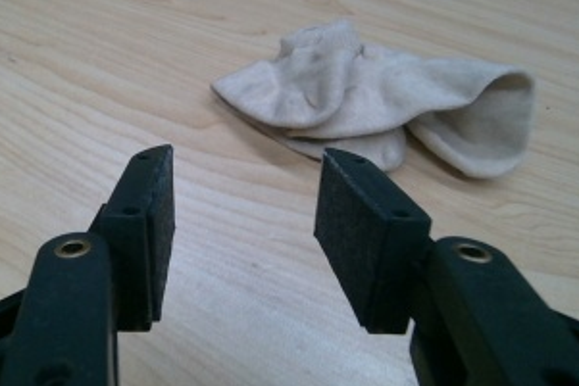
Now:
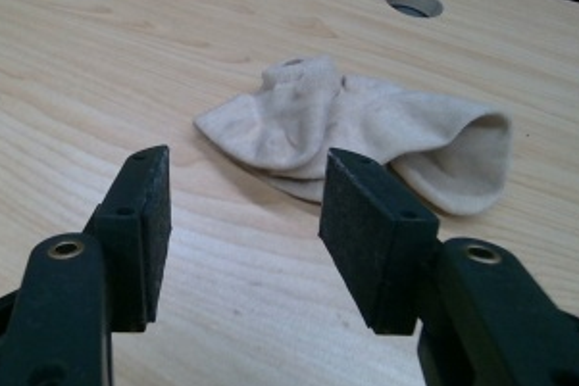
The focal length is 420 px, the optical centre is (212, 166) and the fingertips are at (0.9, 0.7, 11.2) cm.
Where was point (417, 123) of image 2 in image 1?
[438, 85]
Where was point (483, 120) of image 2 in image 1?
[506, 79]
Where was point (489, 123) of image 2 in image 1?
[511, 85]
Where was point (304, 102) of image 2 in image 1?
[324, 62]
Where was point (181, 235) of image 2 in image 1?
[199, 192]
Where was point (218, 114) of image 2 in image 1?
[236, 78]
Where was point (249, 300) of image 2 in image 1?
[267, 254]
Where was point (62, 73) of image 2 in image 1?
[79, 41]
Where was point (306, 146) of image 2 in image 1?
[326, 104]
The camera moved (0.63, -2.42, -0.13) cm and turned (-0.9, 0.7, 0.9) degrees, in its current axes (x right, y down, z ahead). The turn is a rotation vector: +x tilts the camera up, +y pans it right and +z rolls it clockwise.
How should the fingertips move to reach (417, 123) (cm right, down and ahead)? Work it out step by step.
Match in image 1: (438, 85)
Lens distortion: small
With the camera's turn undone = (438, 85) rotated by (0.9, -0.7, -0.9) degrees = (431, 75)
Disparity in y = 75 - 123 = -48 px
Pixels from centre = 75 - 166 = -91 px
Depth = (focal length * move down - pixels from centre * move ahead) / disparity = (420 * (-2.42) - (-91) * (-0.13)) / (-48) = (-1016.4 - 11.83) / (-48) = -1028.23 / (-48) = 21.4 cm
Right of the camera = (x - centre x) * depth / focal length = (417 - 212) * 21.4 / 420 = 10.4 cm
Down from the camera = (y - centre y) * depth / focal length = (123 - 166) * 21.4 / 420 = -2.2 cm
From the fingertips = (right, down, depth) - fingertips = (10.4, -2.2, 21.4) - (0.9, 0.7, 11.2) = (9.5, -2.9, 10.2) cm
If I closed now, would that point be between the fingertips? no
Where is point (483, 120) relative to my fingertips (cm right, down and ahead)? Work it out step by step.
Match in image 1: (506, 79)
Lens distortion: small
With the camera's turn undone = (506, 79) rotated by (0.9, -0.7, -0.9) degrees = (498, 68)
Disparity in y = 68 - 120 = -52 px
Pixels from centre = 68 - 166 = -98 px
Depth = (focal length * move down - pixels from centre * move ahead) / disparity = (420 * (-2.42) - (-98) * (-0.13)) / (-52) = (-1016.4 - 12.74) / (-52) = -1029.14 / (-52) = 19.8 cm
Right of the camera = (x - centre x) * depth / focal length = (483 - 212) * 19.8 / 420 = 12.8 cm
Down from the camera = (y - centre y) * depth / focal length = (120 - 166) * 19.8 / 420 = -2.2 cm
From the fingertips = (right, down, depth) - fingertips = (12.8, -2.2, 19.8) - (0.9, 0.7, 11.2) = (11.9, -2.9, 8.6) cm
If I closed now, would that point be between the fingertips? no
